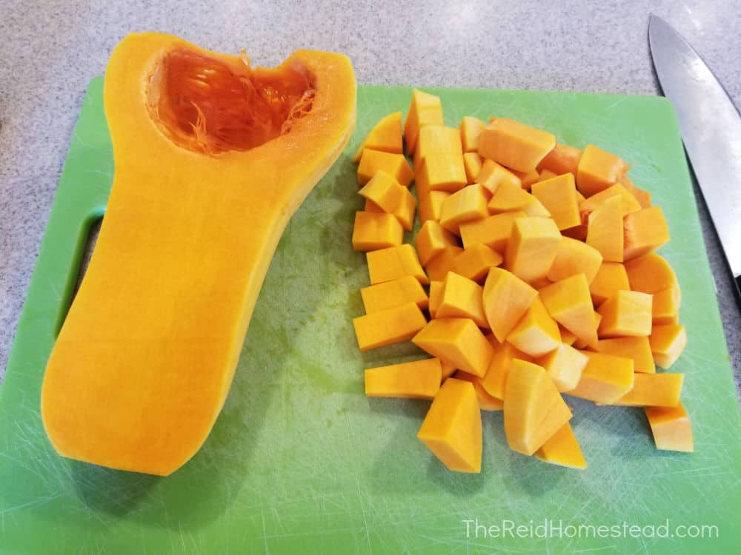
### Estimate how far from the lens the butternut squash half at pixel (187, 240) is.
About 32.0 centimeters

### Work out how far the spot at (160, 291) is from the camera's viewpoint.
About 31.4 centimeters

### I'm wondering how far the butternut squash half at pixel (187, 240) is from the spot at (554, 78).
About 27.6 centimeters

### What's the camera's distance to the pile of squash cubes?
About 35.1 centimeters

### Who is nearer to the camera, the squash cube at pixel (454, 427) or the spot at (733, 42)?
The squash cube at pixel (454, 427)

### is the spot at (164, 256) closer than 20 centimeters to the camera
Nope

